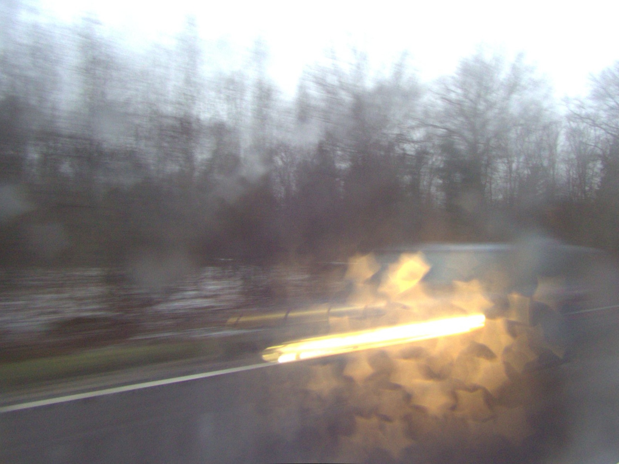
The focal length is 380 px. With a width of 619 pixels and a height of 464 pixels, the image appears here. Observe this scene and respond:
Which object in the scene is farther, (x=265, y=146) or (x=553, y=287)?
(x=265, y=146)

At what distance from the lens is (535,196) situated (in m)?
21.6

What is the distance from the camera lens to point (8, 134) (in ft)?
28.5

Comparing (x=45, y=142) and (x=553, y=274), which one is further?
(x=45, y=142)

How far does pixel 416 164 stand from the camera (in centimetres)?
2356

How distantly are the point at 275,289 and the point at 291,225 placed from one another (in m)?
2.85

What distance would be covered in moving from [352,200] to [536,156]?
14.4 m

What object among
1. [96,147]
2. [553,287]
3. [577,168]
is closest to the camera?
[553,287]

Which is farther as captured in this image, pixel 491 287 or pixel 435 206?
pixel 435 206

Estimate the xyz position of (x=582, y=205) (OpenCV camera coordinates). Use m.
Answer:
(15.18, -1.40, 20.90)

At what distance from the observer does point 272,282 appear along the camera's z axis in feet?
40.0

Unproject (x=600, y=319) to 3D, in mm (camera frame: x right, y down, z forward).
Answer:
(3462, 1000, 4457)

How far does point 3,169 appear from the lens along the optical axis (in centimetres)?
862

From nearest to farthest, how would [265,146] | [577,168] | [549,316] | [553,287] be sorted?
[549,316] → [553,287] → [265,146] → [577,168]

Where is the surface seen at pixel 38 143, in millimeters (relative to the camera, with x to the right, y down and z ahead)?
(-6296, -1977, 8996)

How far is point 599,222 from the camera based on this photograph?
2064cm

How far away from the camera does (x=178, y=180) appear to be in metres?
10.1

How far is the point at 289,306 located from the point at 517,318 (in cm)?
1043

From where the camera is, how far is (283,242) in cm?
1198

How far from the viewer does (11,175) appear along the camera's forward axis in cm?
1002

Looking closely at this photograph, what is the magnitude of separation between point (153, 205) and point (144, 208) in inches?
34.2

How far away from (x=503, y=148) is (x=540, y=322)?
16.6m

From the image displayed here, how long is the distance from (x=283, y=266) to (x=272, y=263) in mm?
577
